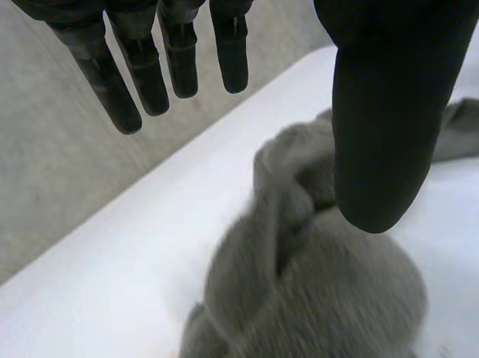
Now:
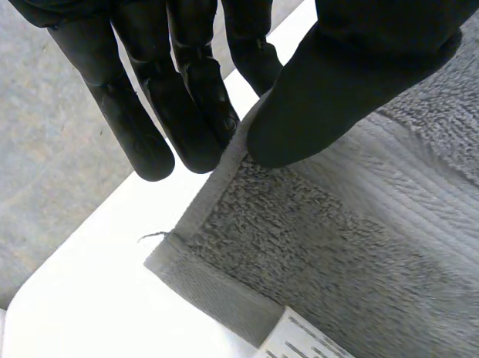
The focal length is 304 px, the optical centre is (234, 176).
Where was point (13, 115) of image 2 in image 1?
out of view
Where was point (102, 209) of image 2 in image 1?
[24, 272]
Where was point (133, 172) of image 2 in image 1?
[64, 238]
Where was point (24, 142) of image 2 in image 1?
out of view
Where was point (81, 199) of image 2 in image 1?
[5, 260]
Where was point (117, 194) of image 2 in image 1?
[42, 259]
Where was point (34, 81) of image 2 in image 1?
out of view
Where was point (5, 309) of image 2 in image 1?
out of view
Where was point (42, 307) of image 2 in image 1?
out of view
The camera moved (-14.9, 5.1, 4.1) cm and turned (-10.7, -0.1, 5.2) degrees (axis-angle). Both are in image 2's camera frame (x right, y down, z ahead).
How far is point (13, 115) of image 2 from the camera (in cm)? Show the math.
Same point in image 1: out of view, so can't triangulate
Depth ≈ 49.8 cm
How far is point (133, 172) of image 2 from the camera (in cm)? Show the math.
Same point in image 1: (64, 238)
Lens distortion: small
Without the rotation = (64, 238) rotated by (10.7, 0.1, -5.2) degrees = (72, 195)
Disparity in x = 72 − 133 = -61 px
Pixels from centre = 72 − 234 = -162 px
Depth = (focal length × move right − pixels from centre × move ahead) / disparity = (304 × (-14.9) − (-162) × 4.1) / (-61) = (-4529.6 − (-664.2)) / (-61) = -3865.4 / (-61) = 63.4 cm
